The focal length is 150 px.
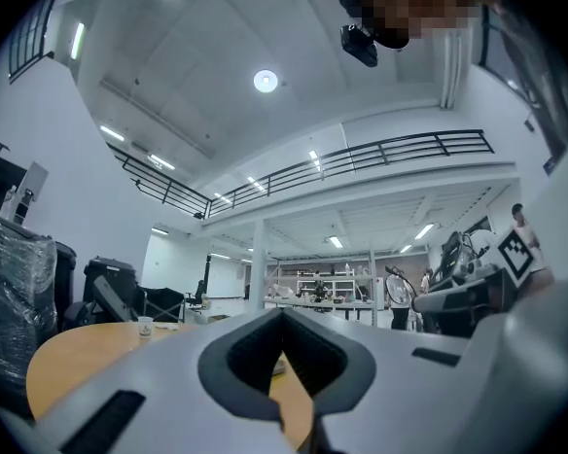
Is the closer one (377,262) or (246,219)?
(246,219)

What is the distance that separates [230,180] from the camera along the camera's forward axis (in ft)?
20.256

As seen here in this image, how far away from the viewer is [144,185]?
3010mm

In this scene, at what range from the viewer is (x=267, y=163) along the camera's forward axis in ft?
17.704

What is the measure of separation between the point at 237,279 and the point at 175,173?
5544 mm

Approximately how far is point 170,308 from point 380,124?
5428 mm

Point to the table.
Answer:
[82,349]

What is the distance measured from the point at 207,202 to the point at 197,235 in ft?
3.715

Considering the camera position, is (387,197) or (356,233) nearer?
(387,197)

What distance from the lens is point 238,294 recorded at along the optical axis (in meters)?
5.299

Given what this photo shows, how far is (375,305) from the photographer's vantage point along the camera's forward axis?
1.808 meters

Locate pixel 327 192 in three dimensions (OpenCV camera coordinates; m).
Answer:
(0.758, -0.599, 2.502)

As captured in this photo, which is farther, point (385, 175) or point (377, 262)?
point (377, 262)

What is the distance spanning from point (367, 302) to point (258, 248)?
210.4cm

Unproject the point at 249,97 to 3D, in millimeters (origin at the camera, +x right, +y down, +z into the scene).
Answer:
(-902, -3549, 3229)

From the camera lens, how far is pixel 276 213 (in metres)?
2.858

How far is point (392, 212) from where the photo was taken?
3008 mm

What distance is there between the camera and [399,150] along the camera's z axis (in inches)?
92.16
